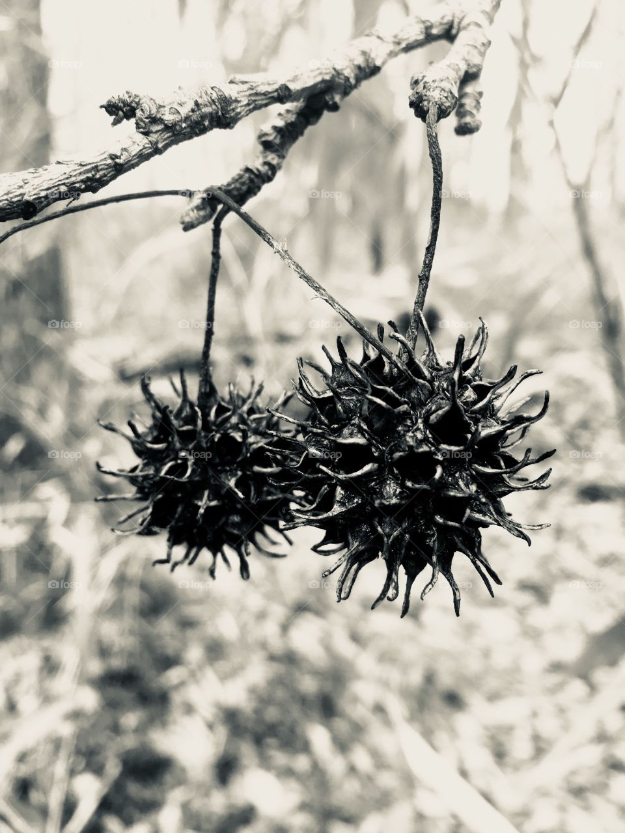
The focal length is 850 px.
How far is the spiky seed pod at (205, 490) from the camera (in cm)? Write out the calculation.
Endpoints: (211, 381), (211, 577)
Actual span ~ 3.1 cm
Span in pixels = 577 - 381 = 196 px
Depth = focal length * actual span / span in pixels = 850 * 3.1 / 196 = 13.4 cm
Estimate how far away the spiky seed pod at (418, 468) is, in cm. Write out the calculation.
Endpoints: (401, 334), (401, 617)
Actual span ~ 3.8 cm
Span in pixels = 617 - 334 = 283 px
Depth = focal length * actual span / span in pixels = 850 * 3.8 / 283 = 11.4 cm
